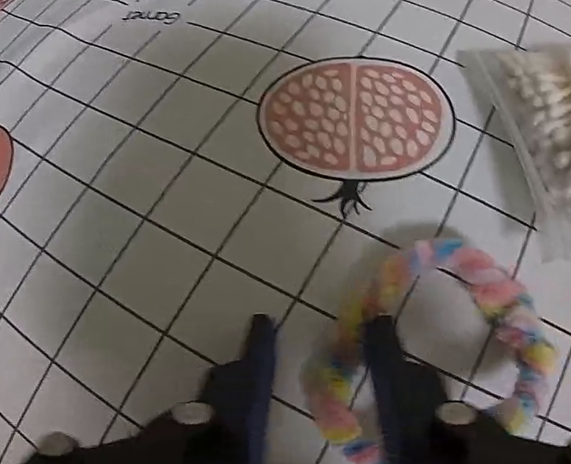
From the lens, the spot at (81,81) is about 0.180 m away.
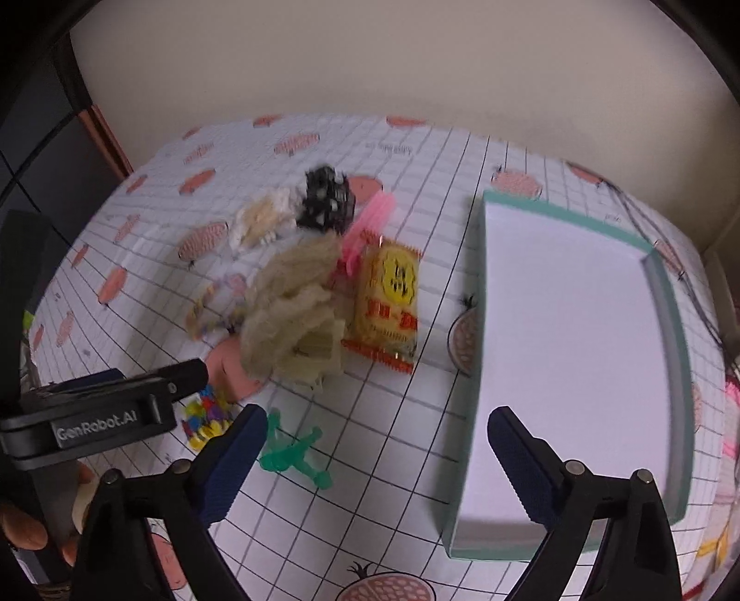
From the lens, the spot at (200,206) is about 0.320 m away.
